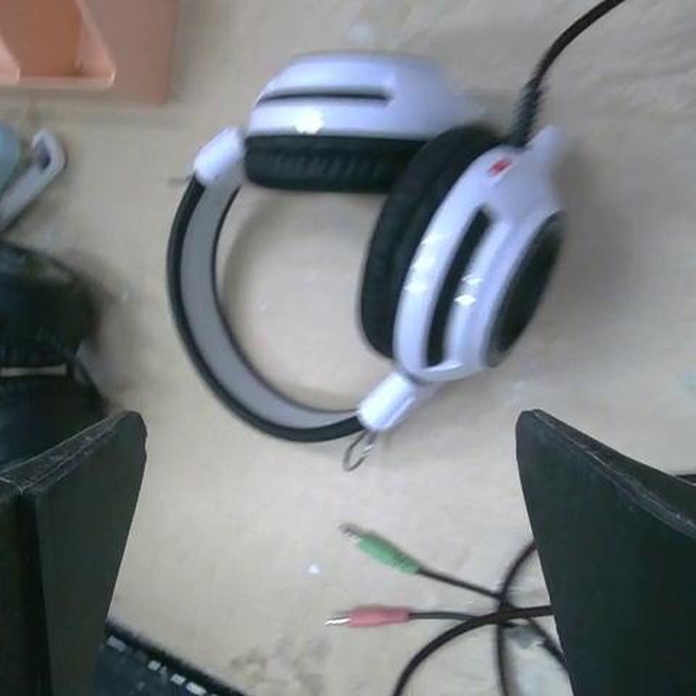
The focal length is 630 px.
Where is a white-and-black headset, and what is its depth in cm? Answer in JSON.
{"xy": [364, 126], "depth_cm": 23.5}
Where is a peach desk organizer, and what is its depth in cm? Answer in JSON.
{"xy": [45, 44], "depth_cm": 39.5}
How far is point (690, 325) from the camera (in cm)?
26.8
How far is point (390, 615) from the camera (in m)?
0.34
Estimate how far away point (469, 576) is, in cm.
32.0
